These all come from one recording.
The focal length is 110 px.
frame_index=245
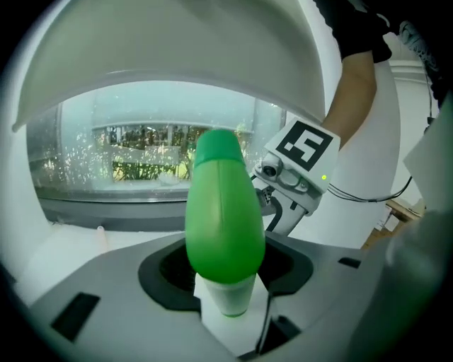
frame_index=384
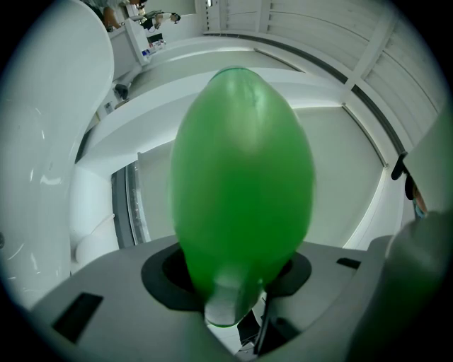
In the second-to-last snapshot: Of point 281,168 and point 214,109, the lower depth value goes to point 281,168.
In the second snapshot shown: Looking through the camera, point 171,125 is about 42 centimetres away.
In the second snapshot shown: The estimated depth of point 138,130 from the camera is 36 centimetres.
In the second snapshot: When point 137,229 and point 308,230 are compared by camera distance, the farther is point 137,229.
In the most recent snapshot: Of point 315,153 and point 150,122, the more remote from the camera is point 315,153.
